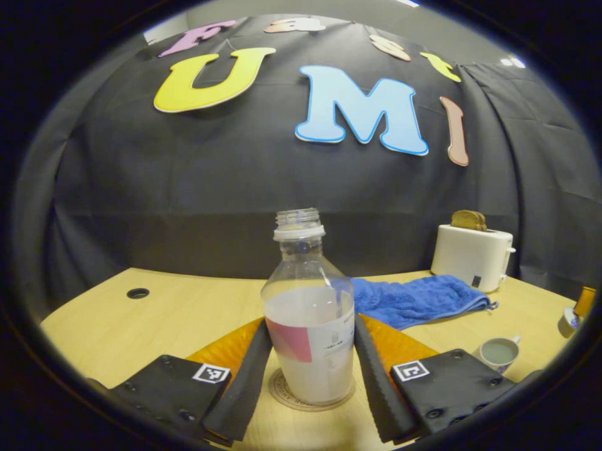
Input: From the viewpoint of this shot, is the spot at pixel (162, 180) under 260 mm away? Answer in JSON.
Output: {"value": false}
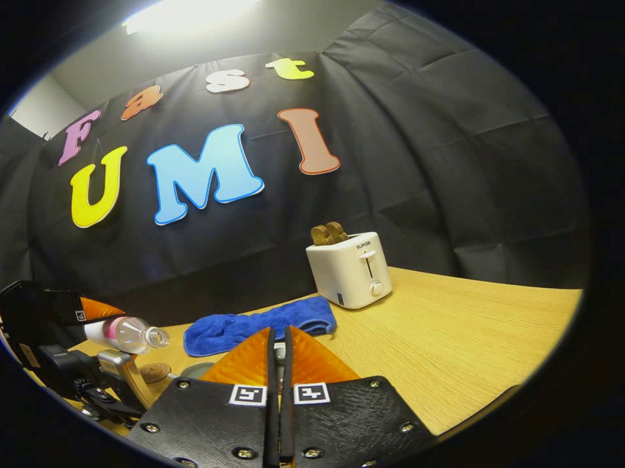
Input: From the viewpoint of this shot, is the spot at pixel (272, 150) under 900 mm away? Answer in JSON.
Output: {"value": true}
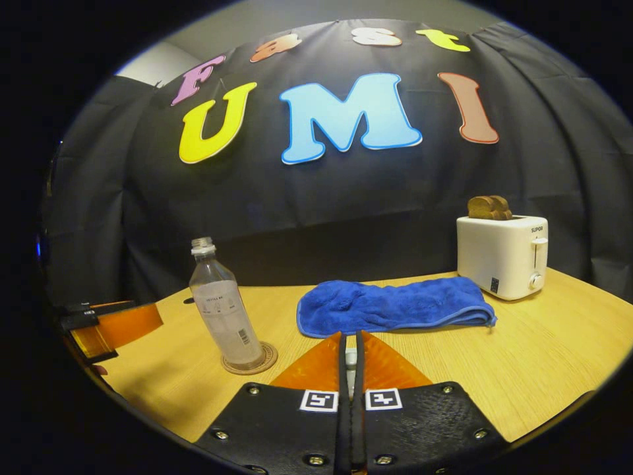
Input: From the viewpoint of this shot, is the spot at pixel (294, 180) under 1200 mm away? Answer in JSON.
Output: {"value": true}
